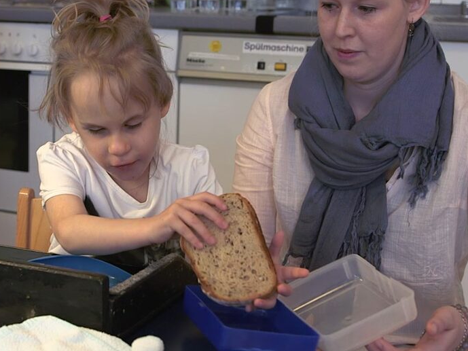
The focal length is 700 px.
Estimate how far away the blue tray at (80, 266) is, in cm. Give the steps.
Edge pixels: (30, 260), (131, 276)
Physical size ≈ 12.1 cm
Apparent size = sqrt((131 - 30)^2 + (276 - 260)^2) = 102 px
Depth = focal length * physical size / apparent size = 700 * 12.1 / 102 = 83.0 cm
